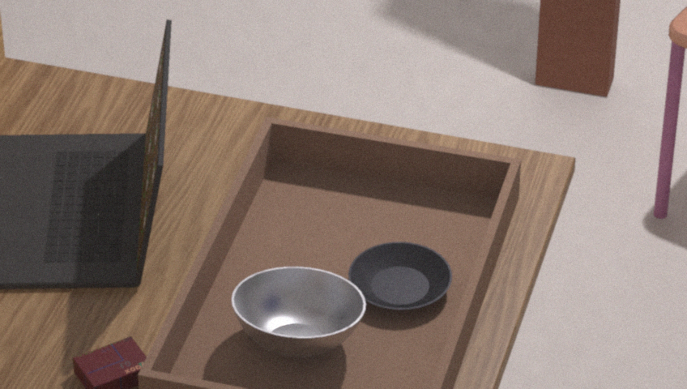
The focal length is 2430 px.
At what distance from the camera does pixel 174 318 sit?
3.367 metres

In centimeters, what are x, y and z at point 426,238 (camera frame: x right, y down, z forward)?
(12.3, 6.6, 361.5)

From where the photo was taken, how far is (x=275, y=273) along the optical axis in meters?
3.463

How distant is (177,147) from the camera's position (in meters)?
3.793

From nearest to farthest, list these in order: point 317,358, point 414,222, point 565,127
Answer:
point 317,358
point 414,222
point 565,127

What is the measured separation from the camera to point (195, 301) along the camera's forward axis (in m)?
3.455

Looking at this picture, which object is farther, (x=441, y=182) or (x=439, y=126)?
(x=439, y=126)

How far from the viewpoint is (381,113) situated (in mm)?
5206

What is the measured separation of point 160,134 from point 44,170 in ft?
1.145

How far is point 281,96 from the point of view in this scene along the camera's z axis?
5255 millimetres

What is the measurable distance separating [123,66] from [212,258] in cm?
189.2

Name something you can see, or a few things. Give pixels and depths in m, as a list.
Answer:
- laptop [82,202]: 3.665 m
- plate [400,275]: 3.544 m

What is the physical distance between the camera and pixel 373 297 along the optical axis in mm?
3500

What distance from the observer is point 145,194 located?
357.4 centimetres

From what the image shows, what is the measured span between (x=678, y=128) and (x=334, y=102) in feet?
2.415

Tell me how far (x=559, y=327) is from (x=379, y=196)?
3.524 ft

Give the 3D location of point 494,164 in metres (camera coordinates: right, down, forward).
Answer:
(0.227, -0.044, 3.651)

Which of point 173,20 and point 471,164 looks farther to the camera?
point 173,20
